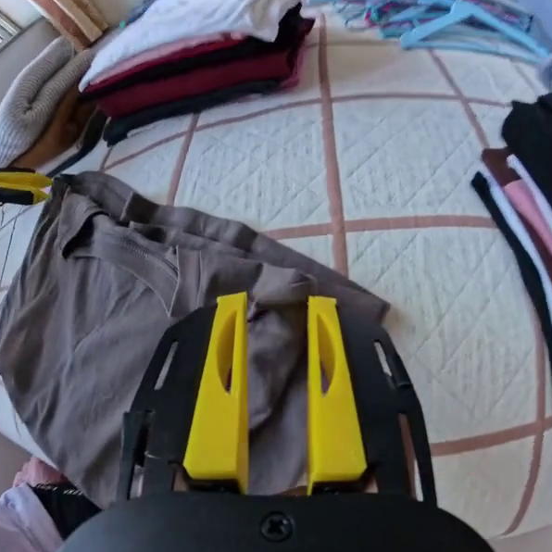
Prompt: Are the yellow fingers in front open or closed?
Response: The yellow fingers are open, with a gap between them.

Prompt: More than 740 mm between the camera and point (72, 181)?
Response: no

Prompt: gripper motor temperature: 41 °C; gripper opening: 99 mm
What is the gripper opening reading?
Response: The gripper opening reads 99 mm.

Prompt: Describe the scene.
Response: A gripper with yellow fingers is held over a brownish-grey garment spread on a pale quilted cover with pinkish-brown lines. Stacks of folded clothes sit at the back and on the right, and light blue hangers lie near the top right. Part of another yellow-tipped gripper shows at the left edge.

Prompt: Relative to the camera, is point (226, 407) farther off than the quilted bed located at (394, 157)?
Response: no

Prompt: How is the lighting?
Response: Soft, fairly bright indoor light

